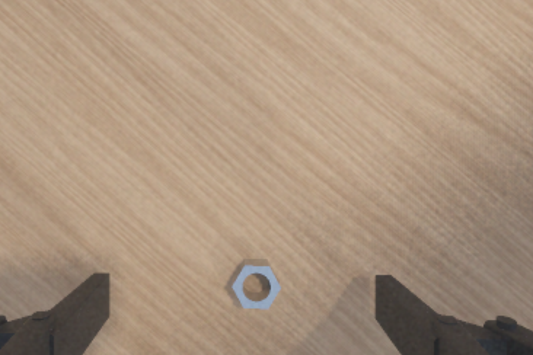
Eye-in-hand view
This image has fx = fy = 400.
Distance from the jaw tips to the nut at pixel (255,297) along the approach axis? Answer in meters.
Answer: 0.008 meters
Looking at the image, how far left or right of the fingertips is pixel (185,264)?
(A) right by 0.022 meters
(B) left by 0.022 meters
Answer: B
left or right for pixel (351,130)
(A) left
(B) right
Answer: B
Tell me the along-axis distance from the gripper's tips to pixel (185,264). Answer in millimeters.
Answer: 13 millimeters
